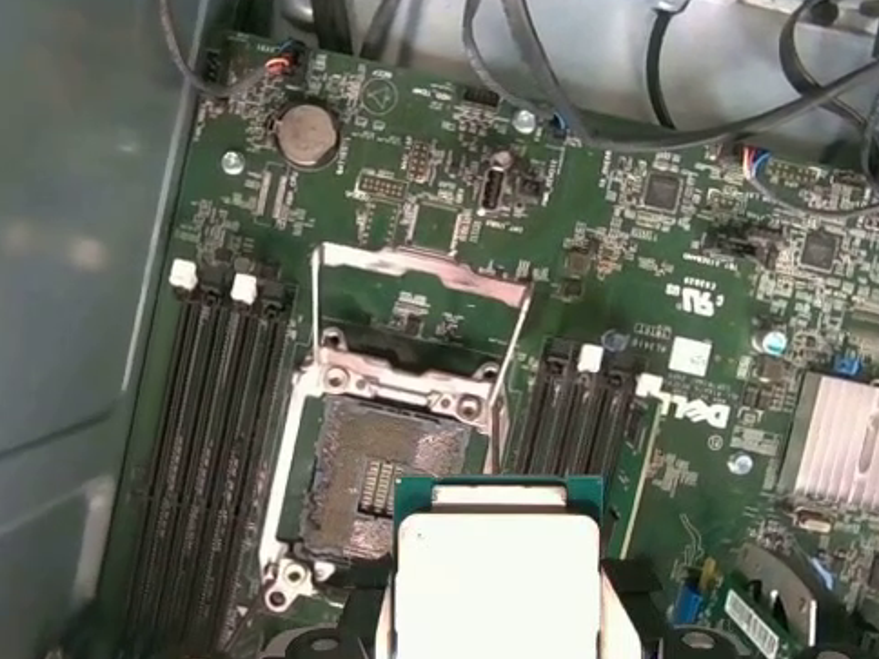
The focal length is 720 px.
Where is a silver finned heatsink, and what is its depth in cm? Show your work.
Location: (861, 447)
Edges: (848, 505), (875, 385)
Apparent size = √((875 - 848)² + (505 - 385)²) = 123 px
Physical size ≈ 4.2 cm
Distance from the camera = focal length × physical size / apparent size = 720 × 4.2 / 123 = 24.6 cm
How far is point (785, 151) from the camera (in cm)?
26.2
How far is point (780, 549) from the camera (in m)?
0.257
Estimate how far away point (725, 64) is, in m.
0.263
